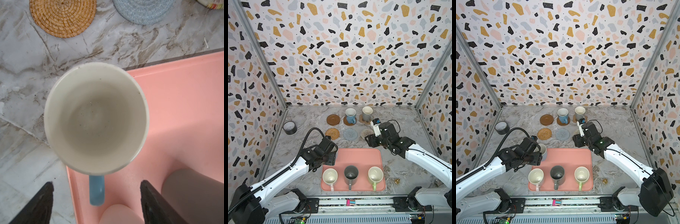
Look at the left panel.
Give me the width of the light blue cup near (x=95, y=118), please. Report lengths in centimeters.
8.2 cm.

